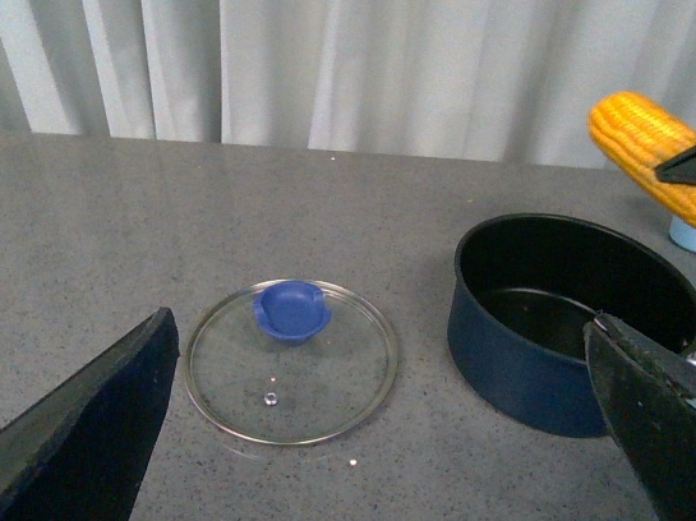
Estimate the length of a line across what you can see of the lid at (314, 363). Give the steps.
Physical size ≈ 16.5 cm
Edges: (187, 363), (396, 363)
Apparent size = 396 − 187 = 209 px
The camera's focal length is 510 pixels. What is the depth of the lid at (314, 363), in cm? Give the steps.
Depth = focal length × physical size / apparent size = 510 × 16.5 / 209 = 40.3 cm
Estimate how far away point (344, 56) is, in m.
0.660
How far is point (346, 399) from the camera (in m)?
0.375
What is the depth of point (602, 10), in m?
0.602
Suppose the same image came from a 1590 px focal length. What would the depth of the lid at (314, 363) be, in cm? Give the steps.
Depth = focal length × physical size / apparent size = 1590 × 16.5 / 209 = 125.5 cm
